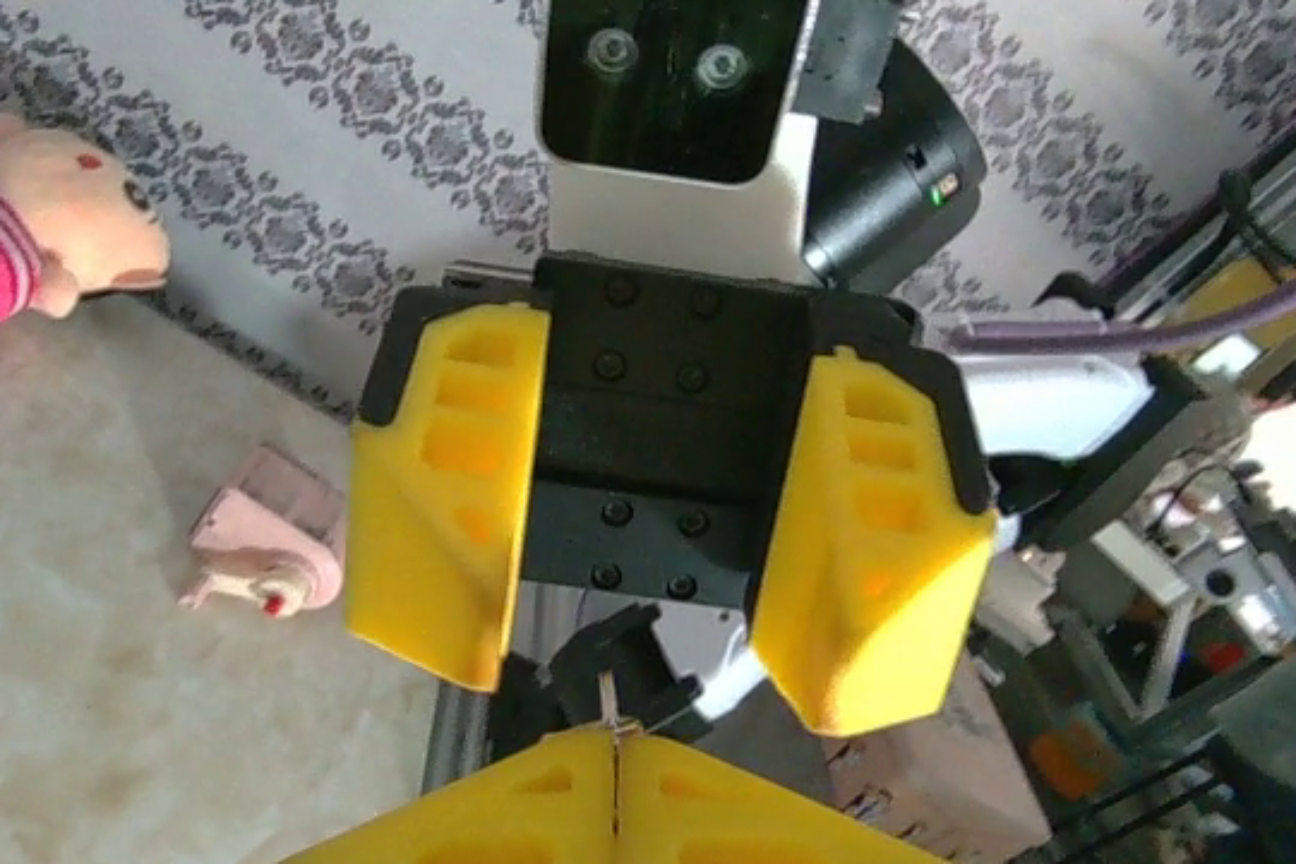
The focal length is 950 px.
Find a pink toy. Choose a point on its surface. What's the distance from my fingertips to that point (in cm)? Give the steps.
Where the fingertips would meet: at (616, 784), depth ≈ 9.4 cm
Pink toy: at (270, 538), depth ≈ 53.2 cm
Forward = object depth - fingertip depth = 53.2 - 9.4 = 43.8 cm
Right of the fingertips ≈ -19.2 cm
Down from the fingertips ≈ 2.2 cm
Distance = sqrt(forward^2 + right^2 + down^2) = sqrt(43.8^2 + (-19.2)^2 + 2.2^2) = 47.9 cm
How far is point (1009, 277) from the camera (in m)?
0.744
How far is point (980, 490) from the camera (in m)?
0.136
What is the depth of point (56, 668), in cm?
44.5
